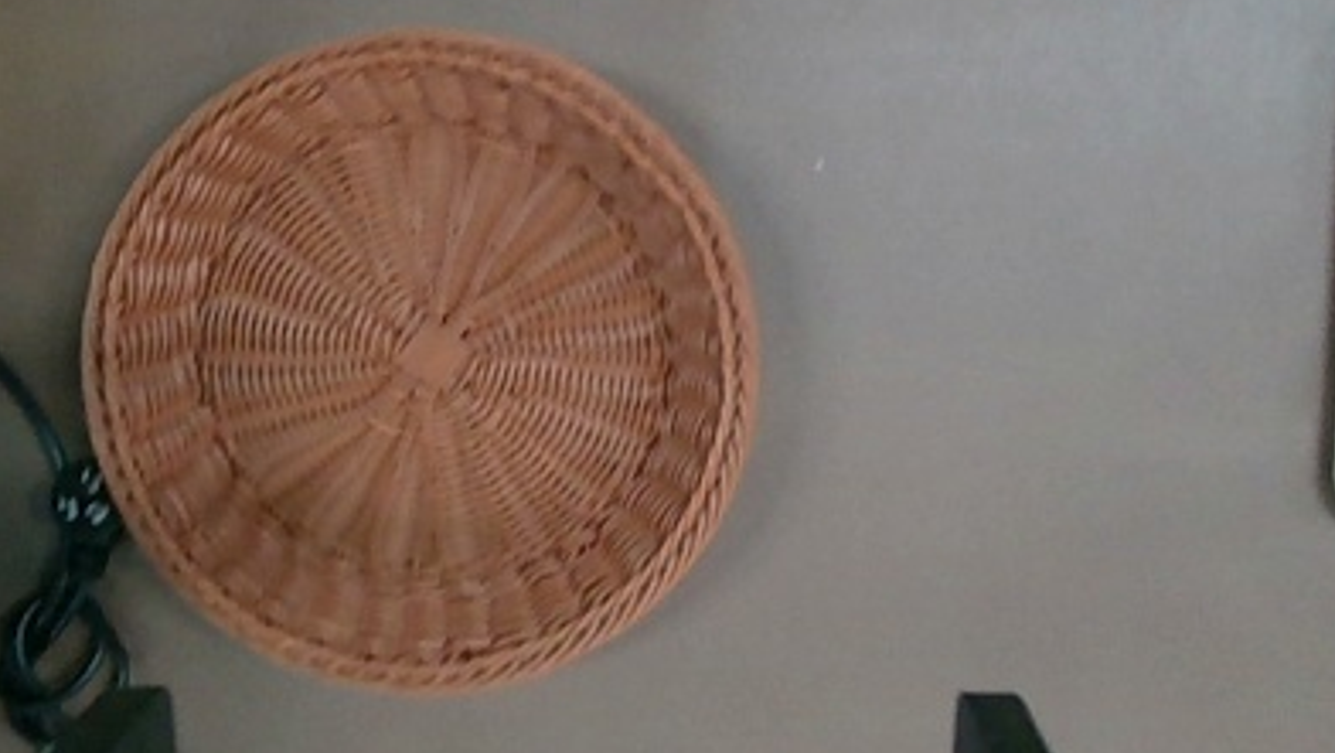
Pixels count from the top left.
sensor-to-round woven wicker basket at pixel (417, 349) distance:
61.2 centimetres
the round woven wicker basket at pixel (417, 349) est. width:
28.8 centimetres
